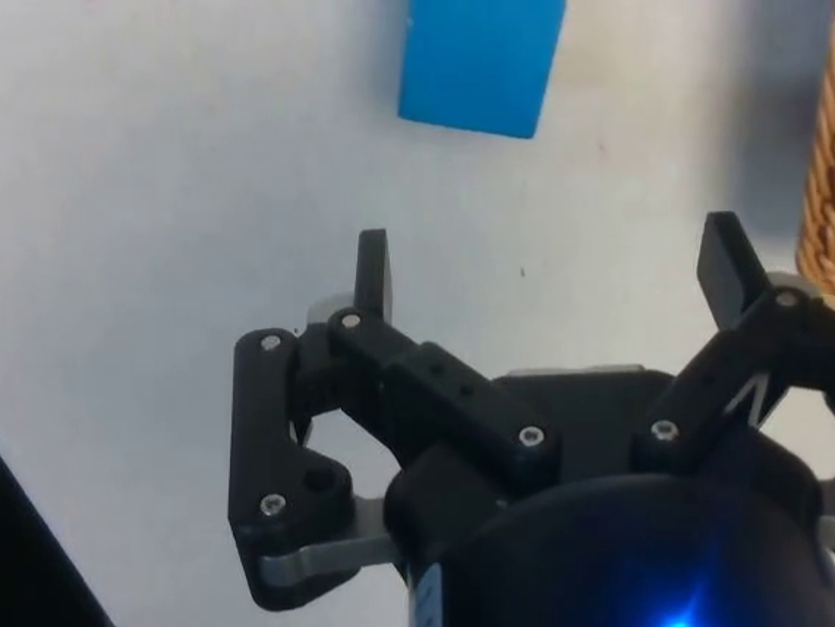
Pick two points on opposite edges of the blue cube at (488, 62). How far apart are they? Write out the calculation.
True span ≈ 4.8 cm
Edges: (404, 53), (550, 69)
Apparent span = √((550 − 404)² + (69 − 53)²) = 147 px
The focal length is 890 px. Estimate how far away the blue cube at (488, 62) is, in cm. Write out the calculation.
Depth = focal length × true span ÷ apparent span = 890 × 4.8 ÷ 147 = 29.1 cm
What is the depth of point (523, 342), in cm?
43.7
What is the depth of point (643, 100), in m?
0.353
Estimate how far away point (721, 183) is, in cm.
37.8
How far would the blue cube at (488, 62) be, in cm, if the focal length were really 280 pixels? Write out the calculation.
Depth = focal length × true span ÷ apparent span = 280 × 4.8 ÷ 147 = 9.1 cm
